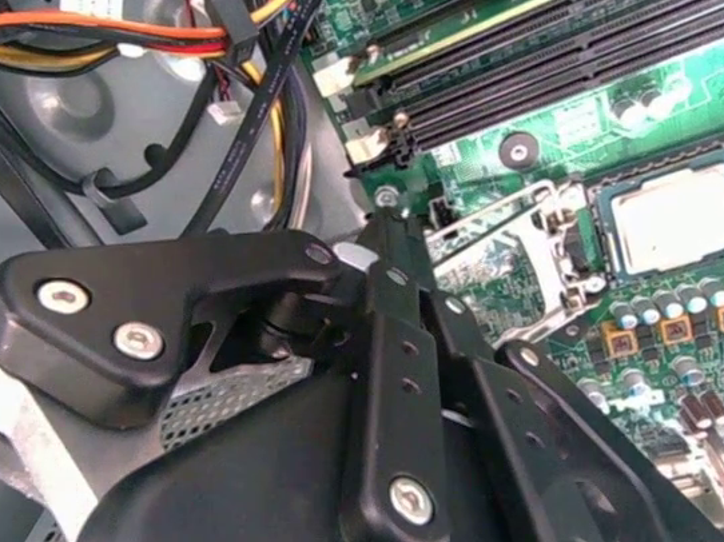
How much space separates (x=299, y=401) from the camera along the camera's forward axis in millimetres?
79

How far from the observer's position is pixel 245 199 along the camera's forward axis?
0.195 m

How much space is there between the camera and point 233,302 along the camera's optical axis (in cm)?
9.6

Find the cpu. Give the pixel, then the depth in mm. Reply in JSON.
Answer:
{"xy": [668, 218], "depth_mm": 165}

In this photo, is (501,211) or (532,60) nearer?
(532,60)

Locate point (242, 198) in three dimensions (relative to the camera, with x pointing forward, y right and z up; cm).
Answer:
(19.5, -4.4, 2.7)

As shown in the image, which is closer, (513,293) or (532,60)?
(532,60)

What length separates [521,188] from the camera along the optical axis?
16.7 cm

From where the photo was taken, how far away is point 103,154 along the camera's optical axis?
7.45 inches

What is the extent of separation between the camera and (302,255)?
0.112 m

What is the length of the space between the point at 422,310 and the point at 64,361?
0.256 ft

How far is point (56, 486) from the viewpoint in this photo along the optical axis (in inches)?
2.58

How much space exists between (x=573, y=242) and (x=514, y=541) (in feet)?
0.418

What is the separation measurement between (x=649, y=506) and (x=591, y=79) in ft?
0.362

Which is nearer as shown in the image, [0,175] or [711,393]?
[0,175]

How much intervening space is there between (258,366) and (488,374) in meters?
0.045

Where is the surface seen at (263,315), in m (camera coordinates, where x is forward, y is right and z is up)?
(0.110, -0.020, -0.009)

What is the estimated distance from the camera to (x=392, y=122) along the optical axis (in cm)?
15.1
